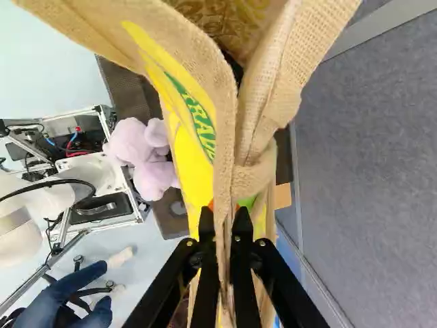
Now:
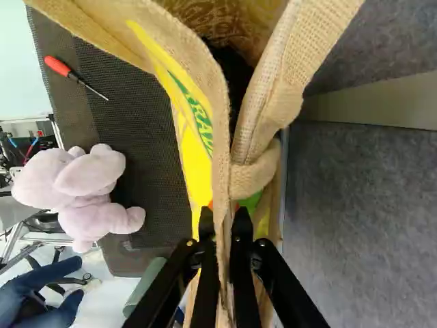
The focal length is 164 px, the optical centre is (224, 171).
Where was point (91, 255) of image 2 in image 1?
[117, 257]
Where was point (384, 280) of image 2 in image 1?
[370, 120]
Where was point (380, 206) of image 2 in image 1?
[359, 86]
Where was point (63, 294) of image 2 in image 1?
[86, 307]
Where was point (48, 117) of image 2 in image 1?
[94, 108]
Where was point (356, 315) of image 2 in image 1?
[362, 156]
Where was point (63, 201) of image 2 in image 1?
[146, 153]
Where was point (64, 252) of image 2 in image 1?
[84, 262]
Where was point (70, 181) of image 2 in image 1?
[155, 133]
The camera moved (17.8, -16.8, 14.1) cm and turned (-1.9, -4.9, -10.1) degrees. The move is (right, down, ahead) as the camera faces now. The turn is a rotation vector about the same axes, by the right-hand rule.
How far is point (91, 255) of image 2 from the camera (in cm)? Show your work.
In image 1: (117, 257)
Lens distortion: small
Without the rotation = (117, 257) rotated by (1.9, 4.9, 10.1) degrees = (125, 229)
Disparity in x = 125 - 91 = 34 px
Pixels from centre = 125 - 224 = -99 px
Depth = (focal length * move right - pixels from centre * move ahead) / disparity = (164 * 17.8 - (-99) * 14.1) / 34 = (2919.2 - (-1395.9)) / 34 = 4315.1 / 34 = 126.9 cm
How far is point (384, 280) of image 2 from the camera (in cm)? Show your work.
In image 1: (370, 120)
Lens distortion: too large to triangulate
Estimated depth ~ 15.8 cm
